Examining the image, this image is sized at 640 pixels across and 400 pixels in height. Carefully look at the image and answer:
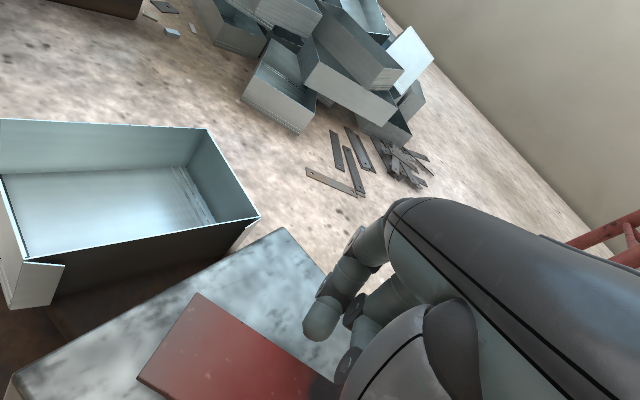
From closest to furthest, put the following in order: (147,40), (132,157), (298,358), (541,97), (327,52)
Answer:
(298,358), (132,157), (147,40), (327,52), (541,97)

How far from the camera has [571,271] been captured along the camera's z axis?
0.237 feet

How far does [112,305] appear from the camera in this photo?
21.8cm

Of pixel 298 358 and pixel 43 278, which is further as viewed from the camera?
pixel 298 358

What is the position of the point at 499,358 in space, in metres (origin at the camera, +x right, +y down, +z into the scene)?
(0.032, 0.029, 0.069)

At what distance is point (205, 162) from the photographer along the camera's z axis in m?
0.304

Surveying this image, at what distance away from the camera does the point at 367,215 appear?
0.591 meters

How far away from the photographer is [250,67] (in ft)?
2.249

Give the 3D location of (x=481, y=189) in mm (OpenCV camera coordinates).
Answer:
(435, -28, 1033)

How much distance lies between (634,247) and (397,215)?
706 millimetres

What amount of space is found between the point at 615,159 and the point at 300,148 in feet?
4.902

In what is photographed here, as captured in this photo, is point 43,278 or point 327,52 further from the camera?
point 327,52

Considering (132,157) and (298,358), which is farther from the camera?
(132,157)

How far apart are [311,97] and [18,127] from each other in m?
0.516

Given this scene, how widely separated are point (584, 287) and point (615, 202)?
1.823m

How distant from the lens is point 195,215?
295 mm

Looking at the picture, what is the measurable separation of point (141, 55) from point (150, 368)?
1.556ft

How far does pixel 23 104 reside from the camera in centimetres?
35.5

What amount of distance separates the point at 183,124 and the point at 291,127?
18.9cm

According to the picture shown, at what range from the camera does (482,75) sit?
6.002 ft

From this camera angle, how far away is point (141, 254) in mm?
218

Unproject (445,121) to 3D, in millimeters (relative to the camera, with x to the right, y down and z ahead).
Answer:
(424, -265, 1297)

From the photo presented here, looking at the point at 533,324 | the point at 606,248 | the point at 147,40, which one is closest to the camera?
the point at 533,324
